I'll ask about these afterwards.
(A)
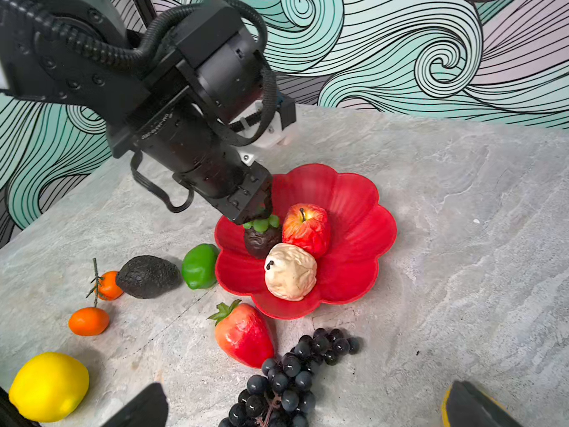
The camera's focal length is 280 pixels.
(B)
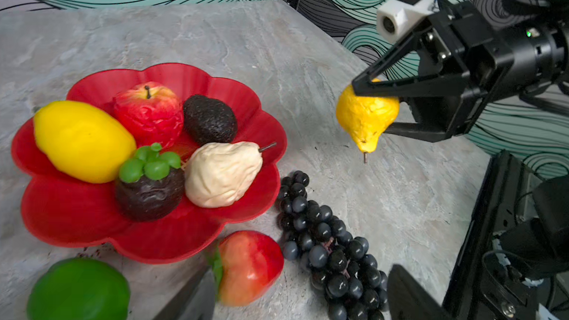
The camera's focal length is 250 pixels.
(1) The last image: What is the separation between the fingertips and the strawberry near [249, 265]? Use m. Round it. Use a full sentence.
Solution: The strawberry near [249, 265] lies roughly 0.14 m from the fingertips.
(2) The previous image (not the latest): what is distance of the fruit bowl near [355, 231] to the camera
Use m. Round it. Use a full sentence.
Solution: Looking through the camera, the fruit bowl near [355, 231] is about 0.43 m away.
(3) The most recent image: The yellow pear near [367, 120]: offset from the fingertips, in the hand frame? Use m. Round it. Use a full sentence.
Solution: In the end effector's own frame, reaching the yellow pear near [367, 120] takes a move of 0.06 m to the right, 0.00 m up and 0.13 m forward.
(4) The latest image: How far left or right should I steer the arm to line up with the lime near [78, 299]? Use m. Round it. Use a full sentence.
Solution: To be in line with the lime near [78, 299], the fingertips should slide 0.15 m to the left.
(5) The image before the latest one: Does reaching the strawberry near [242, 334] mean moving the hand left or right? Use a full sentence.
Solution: Compared with the jaws, the strawberry near [242, 334] is off to the left.
